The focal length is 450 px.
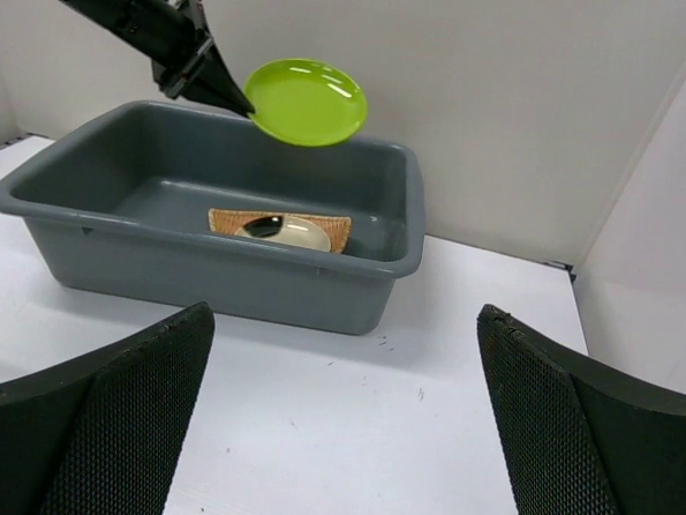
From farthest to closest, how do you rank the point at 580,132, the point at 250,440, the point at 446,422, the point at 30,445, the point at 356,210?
the point at 356,210 > the point at 580,132 > the point at 446,422 > the point at 250,440 > the point at 30,445

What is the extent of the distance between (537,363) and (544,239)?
0.773 m

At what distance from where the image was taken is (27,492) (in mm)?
70

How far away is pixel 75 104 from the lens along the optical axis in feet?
2.977

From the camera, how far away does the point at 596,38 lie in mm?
598

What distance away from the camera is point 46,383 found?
0.276ft

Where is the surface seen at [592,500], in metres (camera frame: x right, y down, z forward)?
(0.041, 0.040, 0.073)

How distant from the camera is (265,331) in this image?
59.9cm

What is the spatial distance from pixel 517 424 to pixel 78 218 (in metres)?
0.521

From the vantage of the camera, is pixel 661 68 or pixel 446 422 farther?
pixel 661 68

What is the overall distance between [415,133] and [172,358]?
692 millimetres

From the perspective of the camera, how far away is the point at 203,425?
19.13 inches

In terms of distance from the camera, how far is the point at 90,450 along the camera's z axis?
85mm

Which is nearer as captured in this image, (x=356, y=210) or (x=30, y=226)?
(x=30, y=226)

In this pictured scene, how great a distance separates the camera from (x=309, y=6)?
0.679 m

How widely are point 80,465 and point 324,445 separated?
1.423 ft

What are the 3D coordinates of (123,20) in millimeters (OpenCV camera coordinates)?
(-203, -220, 423)

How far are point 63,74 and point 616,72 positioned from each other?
95.6 centimetres

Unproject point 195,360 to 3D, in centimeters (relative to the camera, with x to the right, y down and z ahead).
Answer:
(-4.3, 3.0, 13.5)

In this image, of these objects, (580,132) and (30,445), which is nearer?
(30,445)

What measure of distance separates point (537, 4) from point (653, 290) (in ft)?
1.341

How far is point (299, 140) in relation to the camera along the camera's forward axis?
0.522 m

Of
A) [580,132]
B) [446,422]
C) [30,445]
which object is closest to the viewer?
[30,445]
